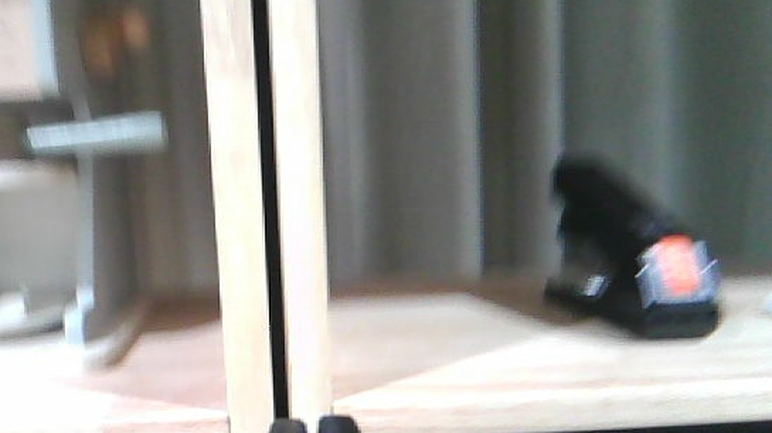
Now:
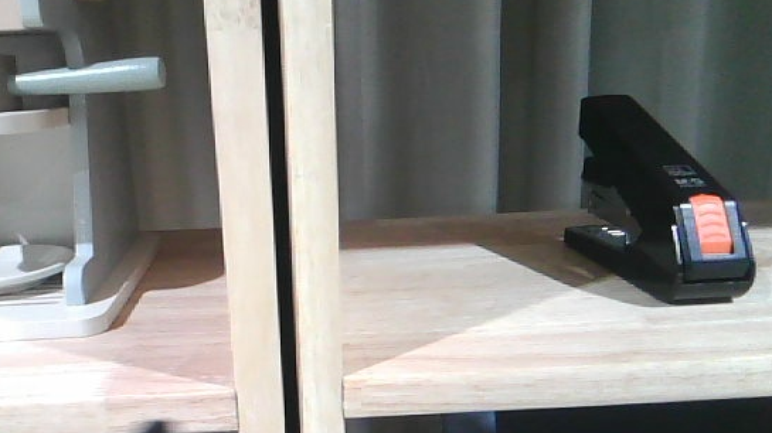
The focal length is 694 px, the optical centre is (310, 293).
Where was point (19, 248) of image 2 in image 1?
[20, 294]
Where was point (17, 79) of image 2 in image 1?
[30, 131]
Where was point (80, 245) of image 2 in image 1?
[80, 290]
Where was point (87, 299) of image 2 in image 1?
[86, 338]
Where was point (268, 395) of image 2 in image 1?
[260, 419]
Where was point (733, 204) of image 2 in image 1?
[702, 244]
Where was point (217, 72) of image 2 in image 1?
[215, 114]
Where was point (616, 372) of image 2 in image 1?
[593, 397]
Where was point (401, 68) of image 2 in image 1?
[388, 138]
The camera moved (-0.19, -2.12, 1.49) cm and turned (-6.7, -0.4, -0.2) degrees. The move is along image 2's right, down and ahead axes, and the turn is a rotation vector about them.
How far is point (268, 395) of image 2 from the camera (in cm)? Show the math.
Same point in image 1: (260, 419)
Lens distortion: small
Without the rotation = (260, 419) rotated by (6.7, 0.4, 0.2) degrees = (265, 336)
Shift in y = 336 − 395 = -59 px
Pixels from centre = 336 − 293 = 43 px
Depth = (focal length × move down − pixels from centre × move ahead) ÷ shift = (694 × (-2.12) − 43 × 1.49) ÷ (-59) = (-1471.28 − 64.07) ÷ (-59) = -1535.35 ÷ (-59) = 26.0 cm
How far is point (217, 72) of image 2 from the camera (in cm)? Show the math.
Same point in image 1: (215, 114)
Lens distortion: small
Without the rotation = (215, 114) rotated by (6.7, 0.4, 0.2) degrees = (217, 24)
Shift in y = 24 − 72 = -48 px
Pixels from centre = 24 − 293 = -269 px
Depth = (focal length × move down − pixels from centre × move ahead) ÷ shift = (694 × (-2.12) − (-269) × 1.49) ÷ (-48) = (-1471.28 − (-400.81)) ÷ (-48) = -1070.47 ÷ (-48) = 22.3 cm
